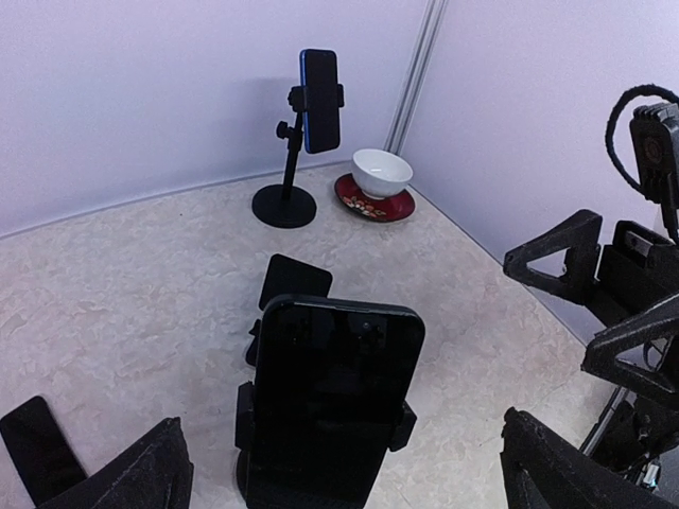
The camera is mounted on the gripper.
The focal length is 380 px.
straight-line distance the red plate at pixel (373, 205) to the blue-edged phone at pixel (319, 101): 10.2 inches.
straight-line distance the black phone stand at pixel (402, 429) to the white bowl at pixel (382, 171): 23.8 inches.
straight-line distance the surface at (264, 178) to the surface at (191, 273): 11.1 inches.
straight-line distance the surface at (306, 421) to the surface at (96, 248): 19.1 inches.
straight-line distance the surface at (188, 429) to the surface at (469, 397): 13.3 inches.
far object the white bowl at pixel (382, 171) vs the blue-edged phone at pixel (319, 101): The white bowl.
